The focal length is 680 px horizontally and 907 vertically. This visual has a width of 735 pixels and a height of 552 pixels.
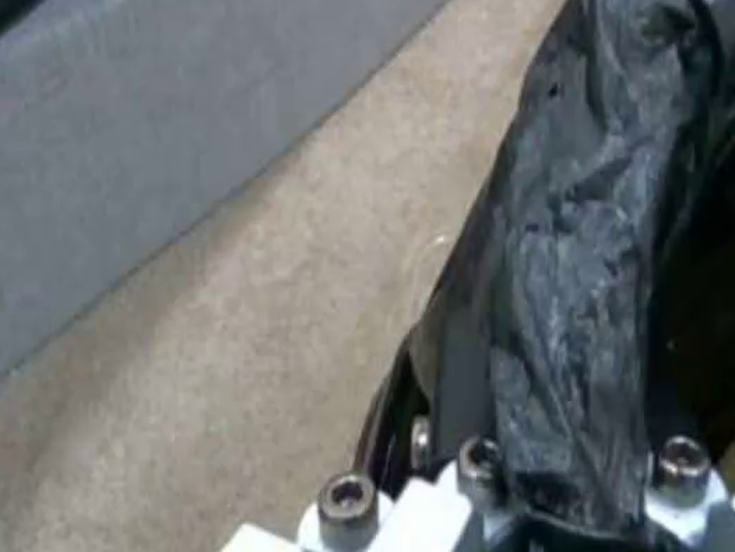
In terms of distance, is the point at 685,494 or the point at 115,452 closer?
the point at 685,494

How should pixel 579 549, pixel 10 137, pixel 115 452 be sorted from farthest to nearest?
1. pixel 115 452
2. pixel 10 137
3. pixel 579 549

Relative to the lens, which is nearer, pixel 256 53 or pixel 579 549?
pixel 579 549

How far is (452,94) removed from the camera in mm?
653

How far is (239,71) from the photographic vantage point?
0.518m

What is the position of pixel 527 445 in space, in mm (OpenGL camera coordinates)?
(22, -17, -91)

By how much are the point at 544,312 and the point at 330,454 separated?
0.389m

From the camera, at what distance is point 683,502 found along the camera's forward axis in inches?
3.42

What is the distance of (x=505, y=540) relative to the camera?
91mm

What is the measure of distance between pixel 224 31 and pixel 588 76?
0.413 metres

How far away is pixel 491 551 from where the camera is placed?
0.296ft

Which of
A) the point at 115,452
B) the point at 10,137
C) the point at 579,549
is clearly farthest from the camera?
the point at 115,452

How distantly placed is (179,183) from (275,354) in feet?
0.387

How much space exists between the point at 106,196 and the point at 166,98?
0.062 meters

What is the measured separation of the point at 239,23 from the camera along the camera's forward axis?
497 mm

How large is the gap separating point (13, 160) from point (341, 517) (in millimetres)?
385

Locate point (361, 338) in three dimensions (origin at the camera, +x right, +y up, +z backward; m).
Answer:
(-0.003, -0.035, -0.517)

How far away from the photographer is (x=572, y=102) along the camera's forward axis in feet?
0.360

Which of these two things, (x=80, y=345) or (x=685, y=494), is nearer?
(x=685, y=494)

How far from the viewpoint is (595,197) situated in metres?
0.101

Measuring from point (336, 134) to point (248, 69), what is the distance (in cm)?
11.7

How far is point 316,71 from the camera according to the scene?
1.921 ft

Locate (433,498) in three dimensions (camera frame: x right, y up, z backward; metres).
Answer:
(0.009, -0.022, -0.089)
